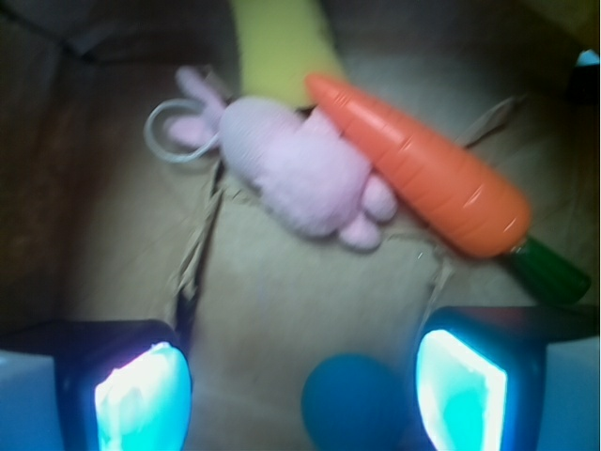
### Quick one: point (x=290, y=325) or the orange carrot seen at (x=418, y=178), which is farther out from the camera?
Point (x=290, y=325).

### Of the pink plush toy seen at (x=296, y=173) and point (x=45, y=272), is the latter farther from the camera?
Yep.

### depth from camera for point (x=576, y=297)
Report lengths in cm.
10.2 centimeters.

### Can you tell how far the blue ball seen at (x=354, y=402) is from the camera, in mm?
111 millimeters.

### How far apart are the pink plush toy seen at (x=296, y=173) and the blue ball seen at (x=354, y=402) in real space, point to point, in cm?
8.6 centimeters.

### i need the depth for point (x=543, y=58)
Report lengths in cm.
11.1 centimeters.

